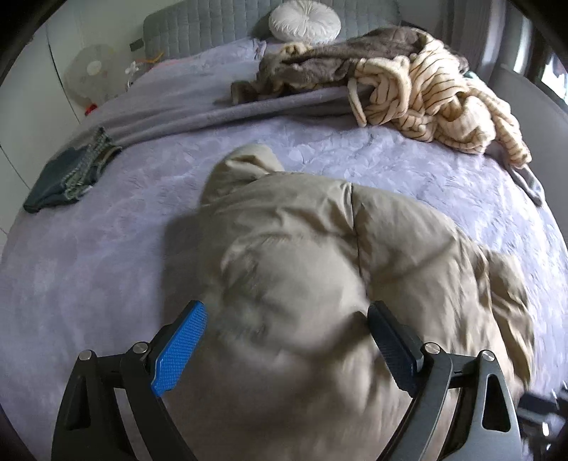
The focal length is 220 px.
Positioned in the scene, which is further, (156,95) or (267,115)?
(156,95)

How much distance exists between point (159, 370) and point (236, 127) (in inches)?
17.08

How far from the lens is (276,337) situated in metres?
0.10

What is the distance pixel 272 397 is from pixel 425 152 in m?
0.47

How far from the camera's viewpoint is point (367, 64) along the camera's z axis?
27.6 cm

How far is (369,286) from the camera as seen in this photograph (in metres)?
0.12

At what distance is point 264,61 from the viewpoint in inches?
12.45

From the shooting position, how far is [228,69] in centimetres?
57.8

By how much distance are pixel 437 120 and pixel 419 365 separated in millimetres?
520

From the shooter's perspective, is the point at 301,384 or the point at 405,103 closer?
the point at 301,384

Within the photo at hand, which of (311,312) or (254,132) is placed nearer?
(311,312)

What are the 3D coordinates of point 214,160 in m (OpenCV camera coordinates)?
(-0.119, -0.133, 0.332)

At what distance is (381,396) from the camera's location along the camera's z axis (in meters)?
0.08

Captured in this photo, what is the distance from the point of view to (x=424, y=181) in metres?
0.30

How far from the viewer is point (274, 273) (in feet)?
0.39

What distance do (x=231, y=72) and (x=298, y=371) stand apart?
805 mm

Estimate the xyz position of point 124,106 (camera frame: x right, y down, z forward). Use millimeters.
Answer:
(-592, -490, 521)

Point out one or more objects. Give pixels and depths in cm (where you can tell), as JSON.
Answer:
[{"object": "brown garment", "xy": [319, 64], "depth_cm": 29.3}, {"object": "bed", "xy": [88, 266]}, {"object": "round white cushion", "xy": [305, 21]}, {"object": "striped cream garment", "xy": [436, 99], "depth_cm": 29.7}, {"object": "dark folded garment", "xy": [67, 174]}, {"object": "beige puffer jacket", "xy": [319, 255]}]
